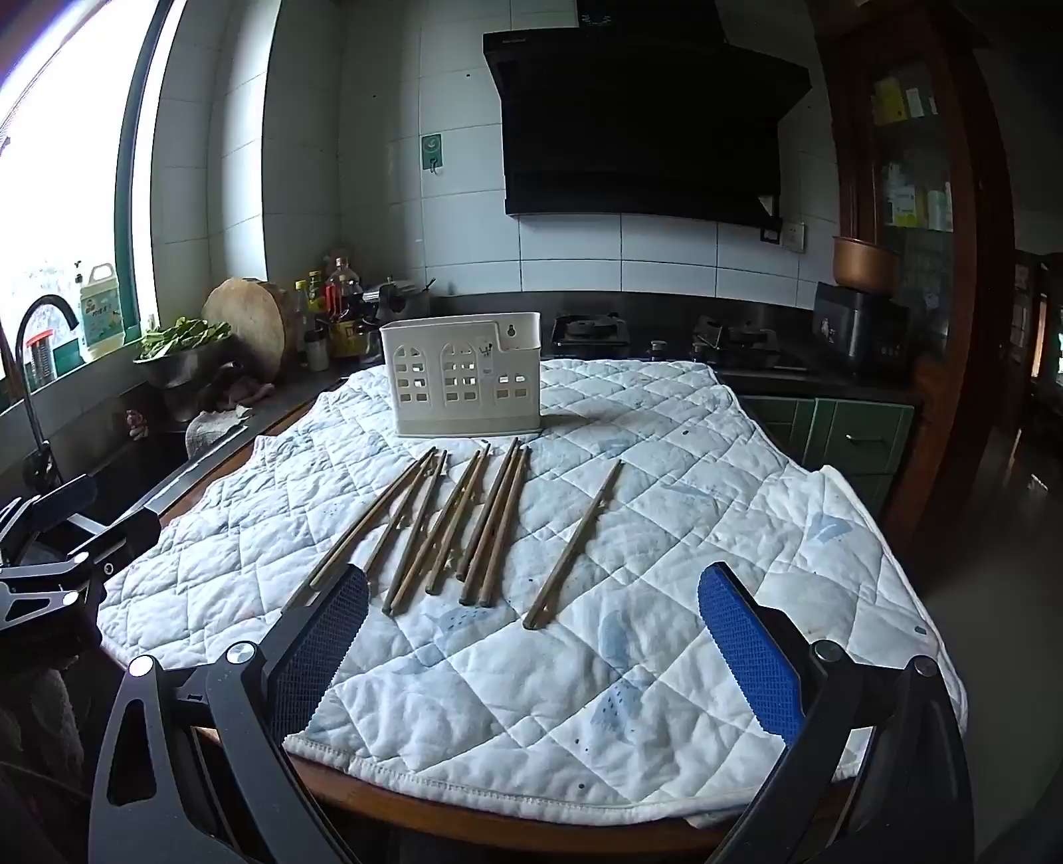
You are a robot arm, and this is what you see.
Would you say the white quilted cloth or the cream plastic utensil holder at 463,376 is farther from the camera? Reply in plain English.
Answer:
The cream plastic utensil holder sits farther back.
What is the direct line distance between the white quilted cloth at 610,715 and the cream plastic utensil holder at 463,376? Reply in plain English.
Answer:
It's about 15.6 inches.
Verify: width of the cream plastic utensil holder at 463,376 > 5 inches?
Answer:
Yes
